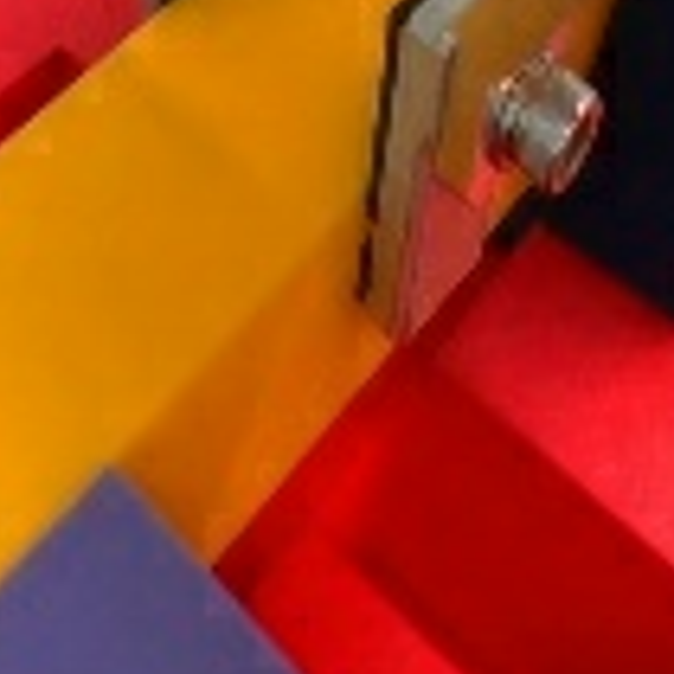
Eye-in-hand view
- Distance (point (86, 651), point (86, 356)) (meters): 0.027
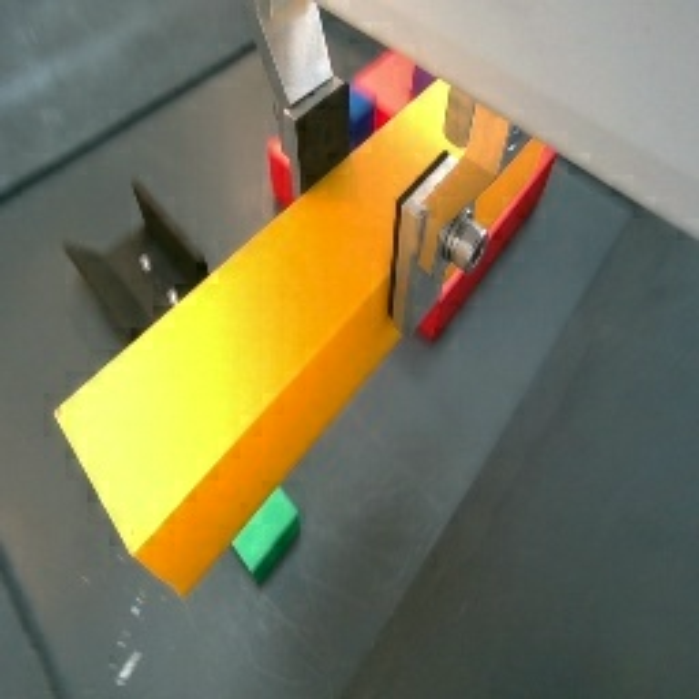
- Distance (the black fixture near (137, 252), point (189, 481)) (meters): 0.401
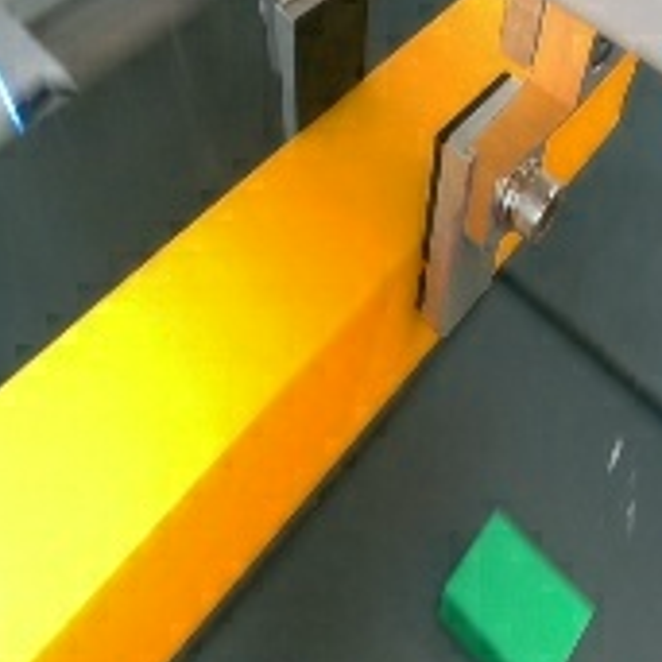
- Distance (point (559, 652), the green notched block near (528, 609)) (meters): 0.020
